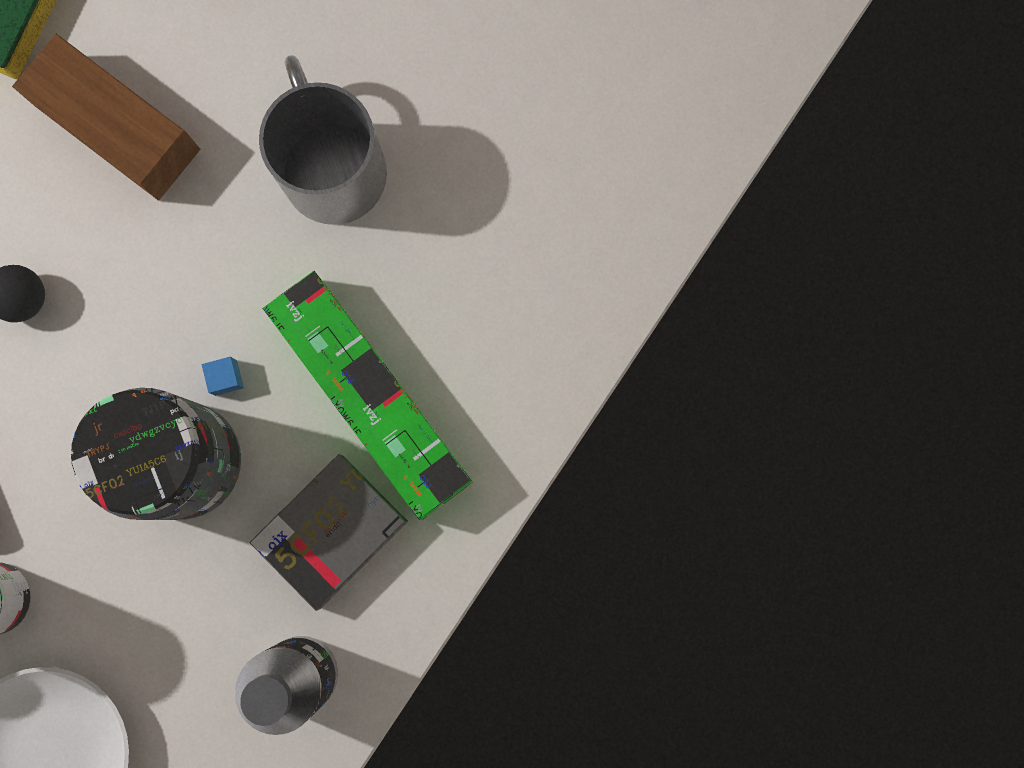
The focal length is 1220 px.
The spot at pixel x=294, y=287: more than 50cm from the lens or not?
Yes
Report the depth value at the box at x=328, y=532.
88.2cm
Give the depth of the spot at pixel x=46, y=47 relative to the camera.
90.0cm
Estimate the camera's range to the bottle at x=286, y=685.
77.3cm
Which one's further back, the spot at pixel x=847, y=234 or the jar at x=155, y=456?
The spot at pixel x=847, y=234
